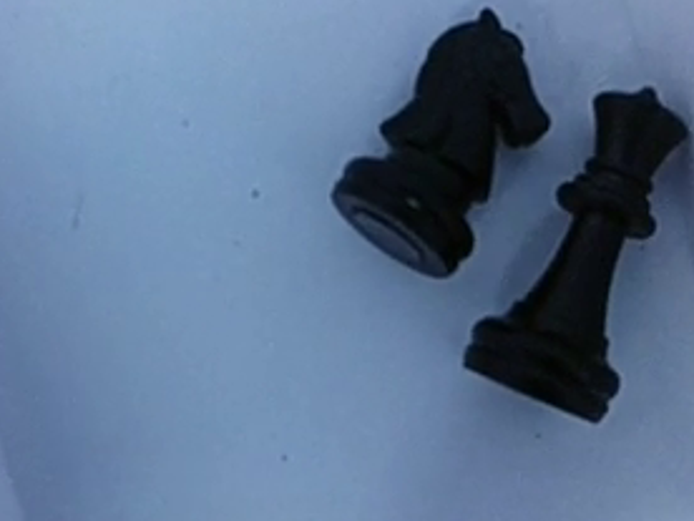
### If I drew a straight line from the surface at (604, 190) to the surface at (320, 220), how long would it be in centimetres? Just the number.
4

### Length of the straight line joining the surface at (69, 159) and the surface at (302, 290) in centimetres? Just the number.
4

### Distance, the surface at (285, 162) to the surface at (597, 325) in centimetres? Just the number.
4

